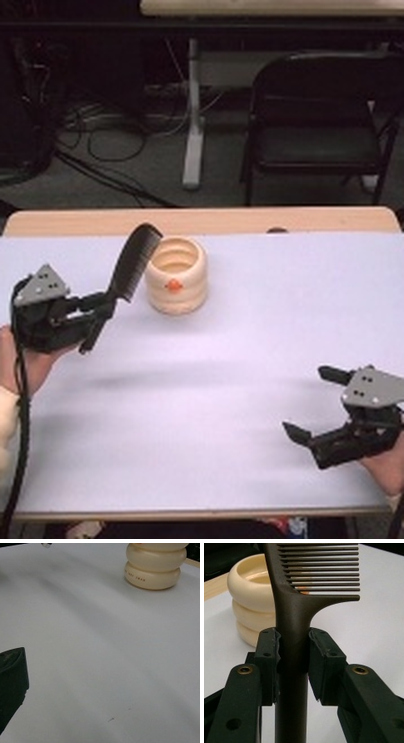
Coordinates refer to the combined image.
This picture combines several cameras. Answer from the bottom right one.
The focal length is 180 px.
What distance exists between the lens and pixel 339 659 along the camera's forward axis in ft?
0.26

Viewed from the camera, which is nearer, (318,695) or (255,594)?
(318,695)

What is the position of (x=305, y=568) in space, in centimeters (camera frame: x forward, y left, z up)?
(9.9, -0.1, 4.1)

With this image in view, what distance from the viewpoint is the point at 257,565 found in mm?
241

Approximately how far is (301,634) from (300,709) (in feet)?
0.14

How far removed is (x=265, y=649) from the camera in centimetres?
8.2

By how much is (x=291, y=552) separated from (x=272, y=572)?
0.01 m

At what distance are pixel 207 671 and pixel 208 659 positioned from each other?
2.1 cm

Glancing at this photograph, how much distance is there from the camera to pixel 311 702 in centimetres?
20.8

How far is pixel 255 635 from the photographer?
0.23 m

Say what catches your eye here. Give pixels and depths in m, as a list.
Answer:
- holder (255, 597): 0.186 m
- comb (292, 626): 0.097 m

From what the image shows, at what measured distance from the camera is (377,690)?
0.07m

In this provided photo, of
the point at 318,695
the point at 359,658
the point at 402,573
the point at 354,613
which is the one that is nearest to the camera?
the point at 318,695

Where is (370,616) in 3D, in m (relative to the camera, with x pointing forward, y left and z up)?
(0.327, -0.112, 0.045)

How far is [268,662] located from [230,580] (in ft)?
0.52

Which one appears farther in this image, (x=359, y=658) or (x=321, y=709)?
(x=359, y=658)

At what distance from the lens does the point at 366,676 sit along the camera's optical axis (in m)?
0.07

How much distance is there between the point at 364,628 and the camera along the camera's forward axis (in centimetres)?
30.5
